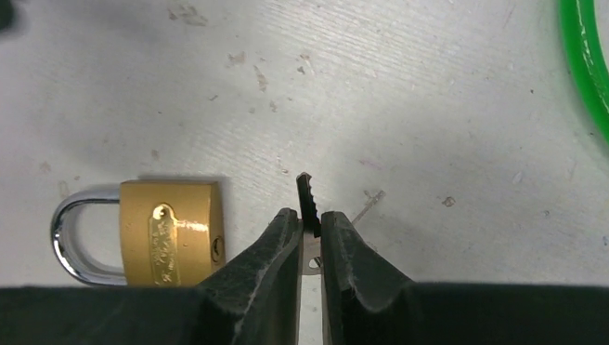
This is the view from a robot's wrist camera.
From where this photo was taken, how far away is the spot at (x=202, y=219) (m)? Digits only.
0.20
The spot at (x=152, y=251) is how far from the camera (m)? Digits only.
0.21
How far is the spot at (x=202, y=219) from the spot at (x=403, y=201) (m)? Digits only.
0.10
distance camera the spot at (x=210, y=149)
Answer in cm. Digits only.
21
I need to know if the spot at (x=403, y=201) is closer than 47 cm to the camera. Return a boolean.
True
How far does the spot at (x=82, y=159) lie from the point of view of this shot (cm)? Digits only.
23
